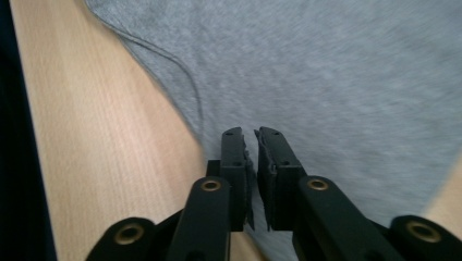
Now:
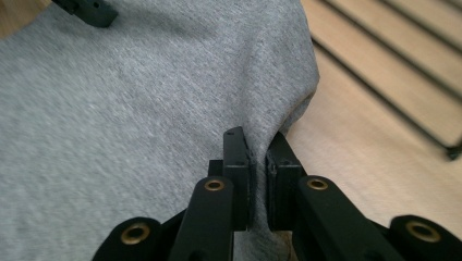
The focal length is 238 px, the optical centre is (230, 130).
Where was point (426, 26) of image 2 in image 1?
out of view
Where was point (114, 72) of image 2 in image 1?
out of view
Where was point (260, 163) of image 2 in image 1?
moved
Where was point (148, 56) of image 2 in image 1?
out of view
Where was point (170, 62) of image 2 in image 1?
out of view
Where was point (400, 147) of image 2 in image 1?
out of view
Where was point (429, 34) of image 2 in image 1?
out of view
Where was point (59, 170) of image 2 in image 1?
[252, 23]
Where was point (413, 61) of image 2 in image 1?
out of view
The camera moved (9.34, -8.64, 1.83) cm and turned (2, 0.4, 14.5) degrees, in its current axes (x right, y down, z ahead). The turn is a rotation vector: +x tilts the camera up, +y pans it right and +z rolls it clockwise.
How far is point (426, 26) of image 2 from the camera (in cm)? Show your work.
Match in image 1: out of view, so can't triangulate
Estimated depth ~ 15.9 cm
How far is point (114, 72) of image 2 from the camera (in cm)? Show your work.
Match in image 1: out of view, so can't triangulate
Estimated depth ~ 14.7 cm
